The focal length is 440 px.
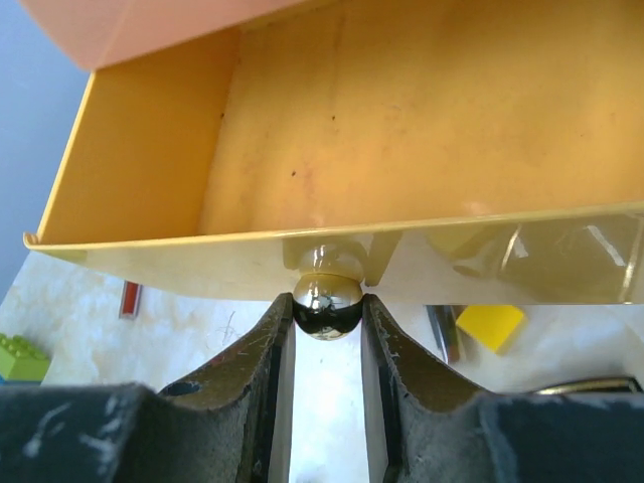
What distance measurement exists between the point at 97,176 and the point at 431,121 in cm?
14.3

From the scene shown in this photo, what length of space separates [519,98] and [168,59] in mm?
163

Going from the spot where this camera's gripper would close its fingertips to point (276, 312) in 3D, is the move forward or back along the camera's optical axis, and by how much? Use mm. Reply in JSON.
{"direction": "back", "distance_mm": 24}

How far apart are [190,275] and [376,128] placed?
0.105 metres

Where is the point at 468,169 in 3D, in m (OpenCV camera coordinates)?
(0.060, -0.030, 0.176)

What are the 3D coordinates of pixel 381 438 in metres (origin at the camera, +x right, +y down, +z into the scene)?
(0.011, 0.036, 0.079)

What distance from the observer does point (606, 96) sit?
162mm

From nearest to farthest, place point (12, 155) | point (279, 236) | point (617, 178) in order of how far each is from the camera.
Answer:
point (279, 236) → point (617, 178) → point (12, 155)

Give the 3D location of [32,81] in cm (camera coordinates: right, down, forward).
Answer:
(-32.7, -18.2, 50.6)

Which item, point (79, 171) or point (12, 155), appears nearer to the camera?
point (79, 171)

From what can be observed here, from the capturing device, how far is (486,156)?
17.5 centimetres

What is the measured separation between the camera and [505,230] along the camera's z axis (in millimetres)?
101

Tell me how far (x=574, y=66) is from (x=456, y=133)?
2.08 inches

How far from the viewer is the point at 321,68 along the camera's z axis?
227 millimetres

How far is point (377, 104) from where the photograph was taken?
0.204 metres

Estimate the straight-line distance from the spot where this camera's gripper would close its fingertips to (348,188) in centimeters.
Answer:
6.7

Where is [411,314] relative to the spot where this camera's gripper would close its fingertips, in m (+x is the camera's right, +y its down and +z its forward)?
(0.051, 0.023, 0.116)

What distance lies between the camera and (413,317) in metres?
0.263

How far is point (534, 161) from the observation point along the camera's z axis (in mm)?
166

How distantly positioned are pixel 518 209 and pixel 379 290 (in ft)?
0.209

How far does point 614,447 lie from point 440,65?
0.194m

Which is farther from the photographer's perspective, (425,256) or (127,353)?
(127,353)

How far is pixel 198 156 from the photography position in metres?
0.230

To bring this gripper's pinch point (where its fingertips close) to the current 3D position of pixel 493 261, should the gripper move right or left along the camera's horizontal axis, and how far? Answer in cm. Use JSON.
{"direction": "right", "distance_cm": 4.4}

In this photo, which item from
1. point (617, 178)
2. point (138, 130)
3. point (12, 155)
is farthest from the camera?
point (12, 155)

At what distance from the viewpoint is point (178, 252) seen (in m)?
0.142

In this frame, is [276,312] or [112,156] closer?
[276,312]
